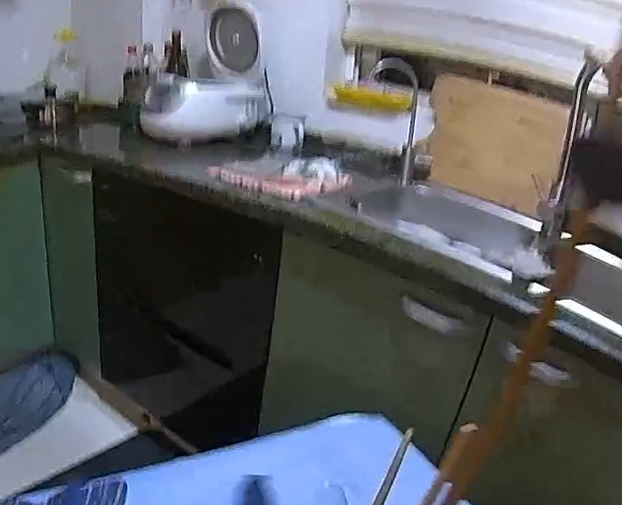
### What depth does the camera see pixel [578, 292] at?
about 32.8 in

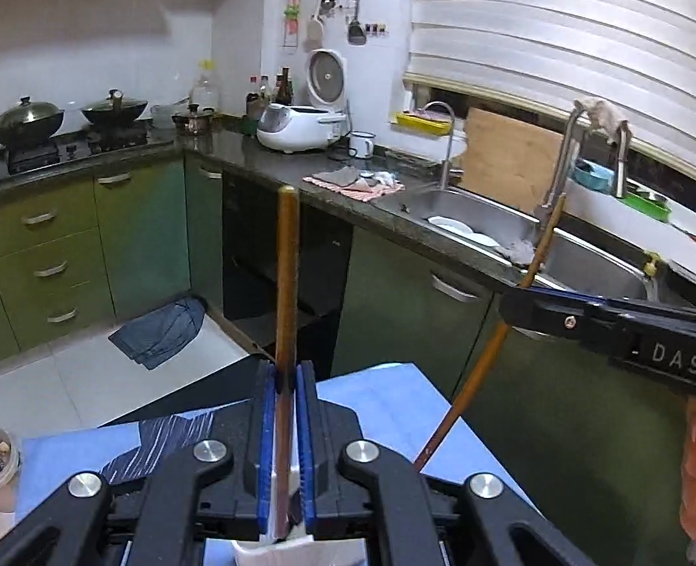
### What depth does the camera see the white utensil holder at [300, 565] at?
about 10.9 in

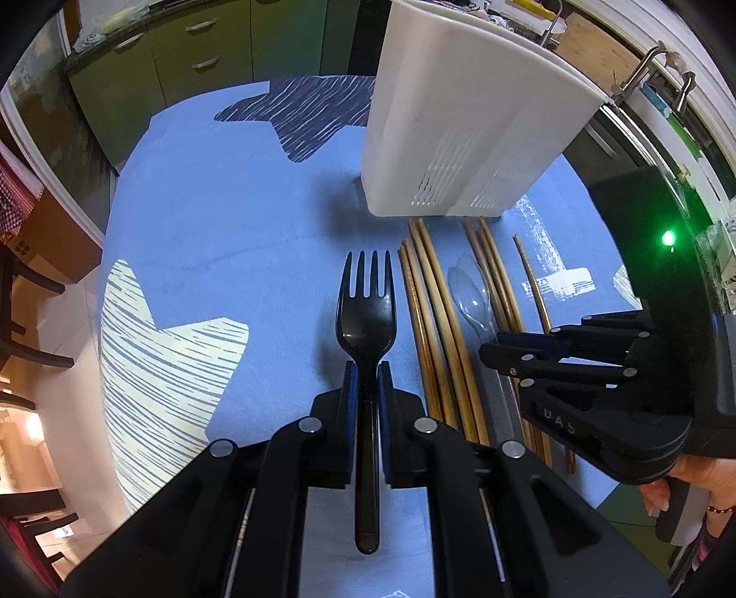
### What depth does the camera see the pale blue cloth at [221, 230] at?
about 7.6 in

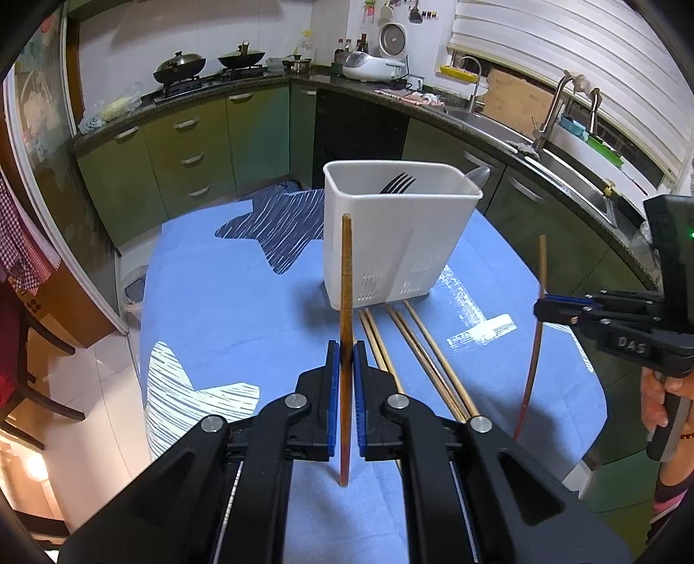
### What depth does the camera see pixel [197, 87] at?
about 39.8 in

